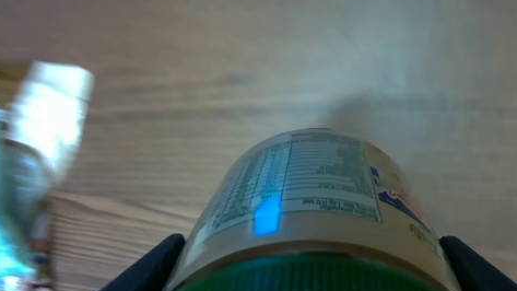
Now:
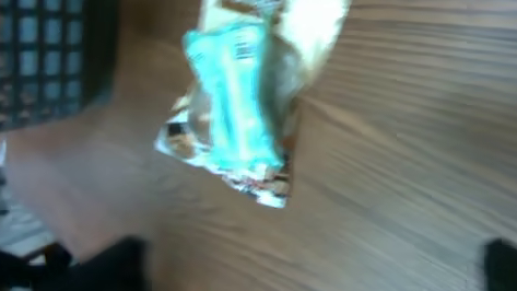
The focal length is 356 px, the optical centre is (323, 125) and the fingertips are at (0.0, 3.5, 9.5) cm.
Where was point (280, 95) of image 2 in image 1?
[23, 198]
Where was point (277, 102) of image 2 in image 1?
[20, 206]
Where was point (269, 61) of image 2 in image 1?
[4, 168]
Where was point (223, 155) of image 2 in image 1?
out of view
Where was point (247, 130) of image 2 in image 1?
out of view
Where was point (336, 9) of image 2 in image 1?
[73, 110]
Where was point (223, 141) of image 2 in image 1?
out of view
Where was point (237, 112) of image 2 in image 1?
out of view
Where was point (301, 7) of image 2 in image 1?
[34, 111]
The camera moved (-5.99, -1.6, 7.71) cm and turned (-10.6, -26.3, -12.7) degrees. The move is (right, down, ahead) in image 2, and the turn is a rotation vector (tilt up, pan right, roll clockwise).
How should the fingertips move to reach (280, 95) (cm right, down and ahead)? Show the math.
In image 1: (23, 198)
Lens distortion: too large to triangulate
Estimated depth ≈ 30.5 cm
Right of the camera = (x - centre x) × depth / focal length = (280 - 323) × 30.5 / 356 = -3.7 cm
Down from the camera = (y - centre y) × depth / focal length = (95 - 125) × 30.5 / 356 = -2.6 cm
From the fingertips = (right, down, depth) - fingertips = (-3.7, -2.6, 30.5) - (0.0, 3.5, 9.5) = (-3.7, -6.1, 21.0) cm
Would closing now pinch that exact spot? no
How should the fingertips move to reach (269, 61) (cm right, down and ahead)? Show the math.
In image 1: (4, 168)
Lens distortion: too large to triangulate
Estimated depth ≈ 29.6 cm
Right of the camera = (x - centre x) × depth / focal length = (269 - 323) × 29.6 / 356 = -4.5 cm
Down from the camera = (y - centre y) × depth / focal length = (61 - 125) × 29.6 / 356 = -5.3 cm
From the fingertips = (right, down, depth) - fingertips = (-4.5, -5.3, 29.6) - (0.0, 3.5, 9.5) = (-4.5, -8.8, 20.1) cm
Would closing now pinch that exact spot? no
